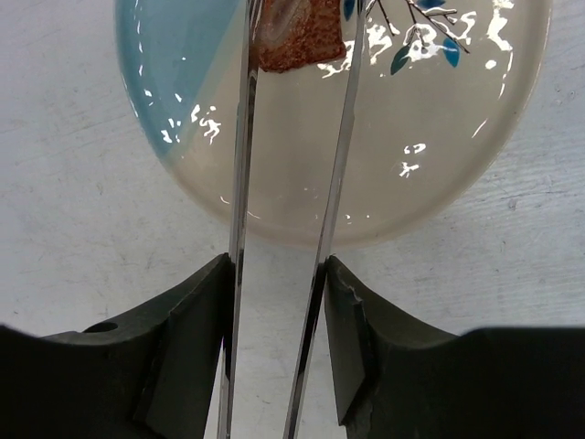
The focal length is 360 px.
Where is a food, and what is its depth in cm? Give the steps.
Location: (299, 29)
Opposite edges: (260, 36), (341, 36)
Size in the image = 341 - 260 = 81 px
Actual size ~ 4.0 cm
Distance from the camera = focal length * actual size / size in the image = 360 * 4.0 / 81 = 17.8 cm
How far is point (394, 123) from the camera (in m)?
0.181
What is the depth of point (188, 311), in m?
0.088
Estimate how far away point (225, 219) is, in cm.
22.5
